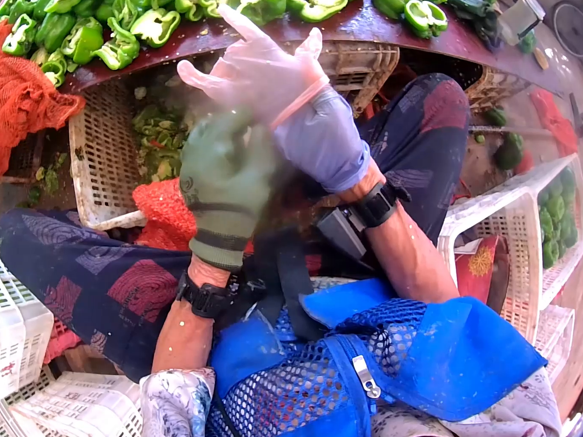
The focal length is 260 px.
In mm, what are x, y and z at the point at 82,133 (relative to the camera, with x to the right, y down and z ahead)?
(-427, -177, 390)

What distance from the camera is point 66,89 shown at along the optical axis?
0.297 m

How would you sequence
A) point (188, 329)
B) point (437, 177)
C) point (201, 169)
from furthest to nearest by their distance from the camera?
point (437, 177) > point (188, 329) > point (201, 169)

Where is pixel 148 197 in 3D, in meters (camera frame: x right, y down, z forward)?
(-0.212, -0.030, 0.347)

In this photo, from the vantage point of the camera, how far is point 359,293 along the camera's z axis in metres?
0.283

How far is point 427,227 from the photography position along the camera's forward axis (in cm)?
32.0

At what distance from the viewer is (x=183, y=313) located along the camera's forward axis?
0.756ft

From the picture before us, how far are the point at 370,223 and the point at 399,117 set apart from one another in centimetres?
17.3

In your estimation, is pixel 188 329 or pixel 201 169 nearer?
pixel 201 169

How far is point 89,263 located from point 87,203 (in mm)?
222

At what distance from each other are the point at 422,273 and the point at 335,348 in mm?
155

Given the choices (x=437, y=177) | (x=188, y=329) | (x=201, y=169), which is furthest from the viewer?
(x=437, y=177)

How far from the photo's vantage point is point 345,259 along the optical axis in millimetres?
300

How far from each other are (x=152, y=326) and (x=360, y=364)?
0.247 metres

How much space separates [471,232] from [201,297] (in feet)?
2.626

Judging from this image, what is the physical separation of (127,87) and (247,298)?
2.445 feet

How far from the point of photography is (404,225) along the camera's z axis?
26.6 cm

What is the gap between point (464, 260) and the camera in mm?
533

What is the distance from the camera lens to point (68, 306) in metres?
0.222

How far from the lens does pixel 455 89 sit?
11.10 inches

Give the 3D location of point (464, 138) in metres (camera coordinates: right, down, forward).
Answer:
(0.250, -0.107, 0.298)

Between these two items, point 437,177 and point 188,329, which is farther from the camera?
point 437,177

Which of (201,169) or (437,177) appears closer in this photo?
(201,169)
